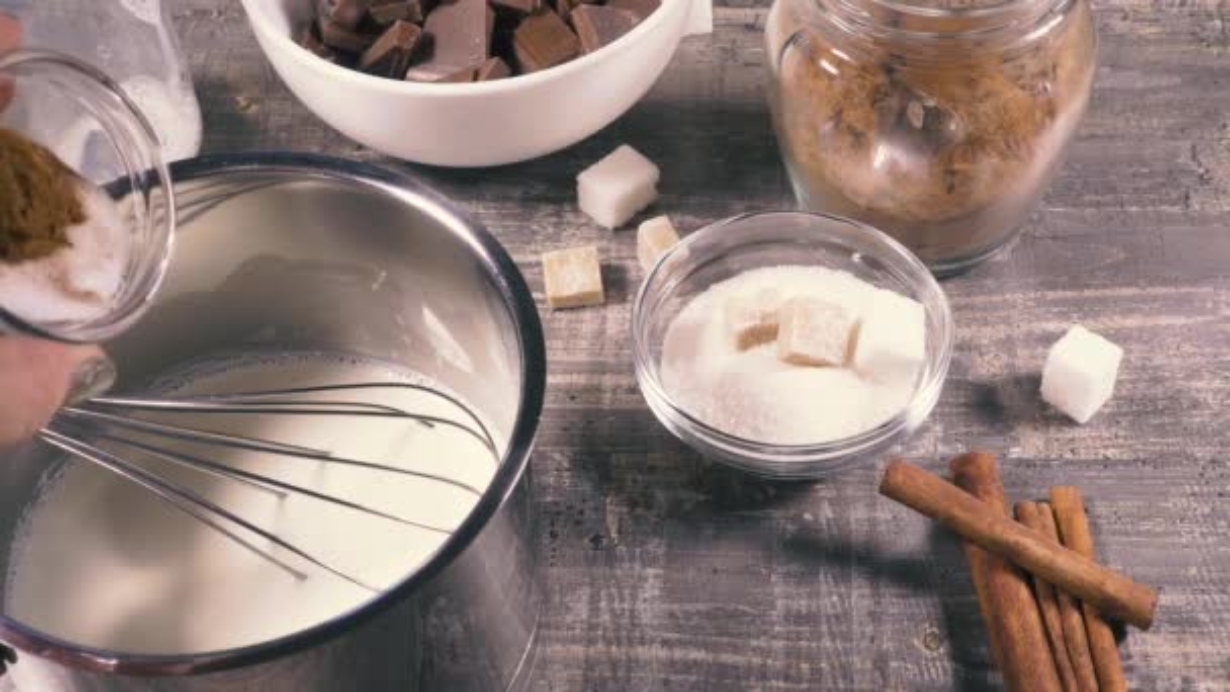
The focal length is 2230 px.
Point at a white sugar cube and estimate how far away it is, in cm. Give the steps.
Position in the image: (1081, 373)
Edges: (1067, 413), (1093, 334)
Span in the image = √((1093 − 1067)² + (413 − 334)²) = 83 px
Real span ≈ 2.3 cm
Depth = focal length × real span ÷ span in the image = 2230 × 2.3 ÷ 83 = 61.8 cm
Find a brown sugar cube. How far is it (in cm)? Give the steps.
Position in the image: (814, 332)
Edges: (777, 324), (848, 340)
Span in the image = √((848 − 777)² + (340 − 324)²) = 73 px
Real span ≈ 2.0 cm
Depth = focal length × real span ÷ span in the image = 2230 × 2.0 ÷ 73 = 61.1 cm
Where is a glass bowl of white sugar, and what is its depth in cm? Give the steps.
Position in the image: (789, 342)
Edges: (636, 338), (951, 347)
Span in the image = √((951 − 636)² + (347 − 338)²) = 315 px
Real span ≈ 8.7 cm
Depth = focal length × real span ÷ span in the image = 2230 × 8.7 ÷ 315 = 61.6 cm
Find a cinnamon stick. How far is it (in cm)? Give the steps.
Position in the image: (1020, 545)
Edges: (885, 472), (1152, 616)
Span in the image = √((1152 − 885)² + (616 − 472)²) = 303 px
Real span ≈ 7.8 cm
Depth = focal length × real span ÷ span in the image = 2230 × 7.8 ÷ 303 = 57.4 cm
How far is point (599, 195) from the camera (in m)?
0.668
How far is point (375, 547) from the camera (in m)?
0.570
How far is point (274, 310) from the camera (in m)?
0.630
